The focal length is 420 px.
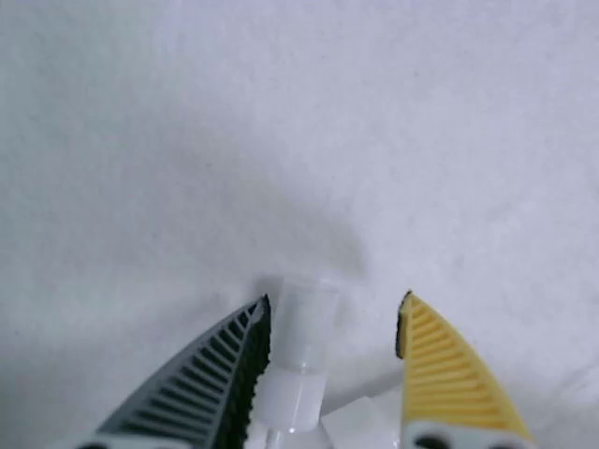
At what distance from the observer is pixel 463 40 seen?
157mm

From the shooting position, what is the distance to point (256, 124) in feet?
0.500

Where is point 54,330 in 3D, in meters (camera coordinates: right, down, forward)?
(-0.088, 0.038, 0.152)

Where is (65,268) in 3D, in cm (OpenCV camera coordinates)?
(-8.3, 1.5, 15.1)

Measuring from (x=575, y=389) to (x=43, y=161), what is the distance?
221 millimetres

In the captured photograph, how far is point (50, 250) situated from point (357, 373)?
0.121 meters

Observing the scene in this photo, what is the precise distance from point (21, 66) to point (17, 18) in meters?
0.017

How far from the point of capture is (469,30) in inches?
6.19

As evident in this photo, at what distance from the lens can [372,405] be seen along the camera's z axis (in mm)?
162

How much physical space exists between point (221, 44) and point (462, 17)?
89 mm

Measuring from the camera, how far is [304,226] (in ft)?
0.516

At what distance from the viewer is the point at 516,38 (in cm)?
15.9

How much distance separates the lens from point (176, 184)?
5.96 inches

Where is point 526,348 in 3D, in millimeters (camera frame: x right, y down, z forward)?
(90, 49, 168)

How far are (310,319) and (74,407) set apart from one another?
92 mm

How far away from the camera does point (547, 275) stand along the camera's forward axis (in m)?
0.167

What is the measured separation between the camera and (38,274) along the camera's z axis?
150 mm

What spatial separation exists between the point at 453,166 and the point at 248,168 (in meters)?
0.077
